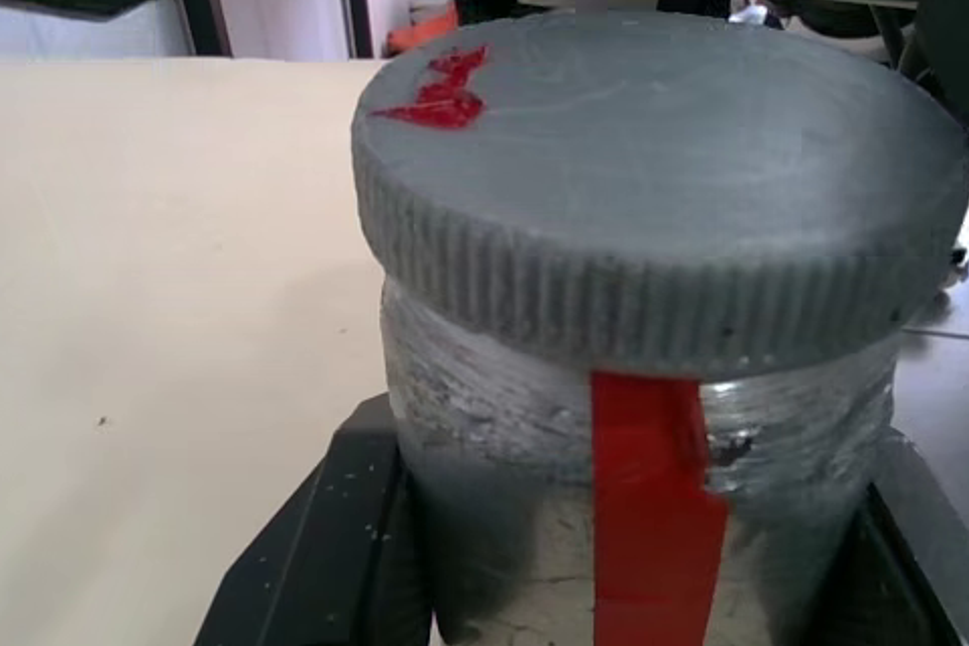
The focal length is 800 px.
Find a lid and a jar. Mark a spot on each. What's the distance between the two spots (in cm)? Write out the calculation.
Lid: pixel (657, 182), depth ≈ 5.7 cm
Jar: pixel (644, 535), depth ≈ 6.1 cm
Difference in the image plane ≈ 2.6 cm
Depth difference = 6.1 - 5.7 = 0.4 cm
Total distance = √(difference in the image plane² + depth difference²) = √(2.6² + 0.4²) = 2.6 cm
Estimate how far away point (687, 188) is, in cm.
5.7
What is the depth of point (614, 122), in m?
0.063
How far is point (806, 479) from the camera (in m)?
0.061
